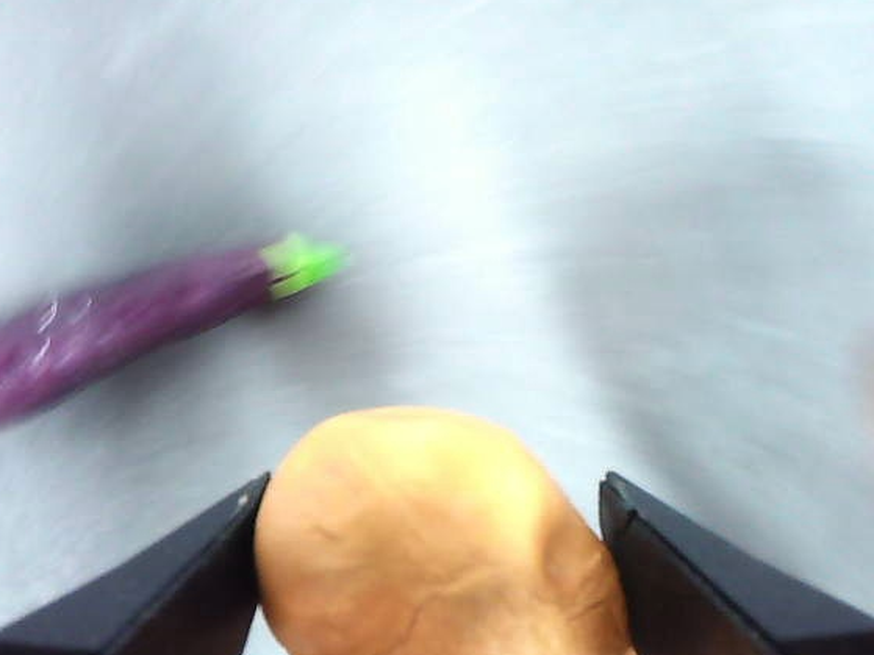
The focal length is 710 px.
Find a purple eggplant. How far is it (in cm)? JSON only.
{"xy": [69, 341], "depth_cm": 28.0}
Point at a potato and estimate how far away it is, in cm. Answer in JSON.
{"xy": [441, 591], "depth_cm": 10.3}
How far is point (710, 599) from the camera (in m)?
0.098
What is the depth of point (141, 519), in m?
0.303
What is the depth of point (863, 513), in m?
0.384
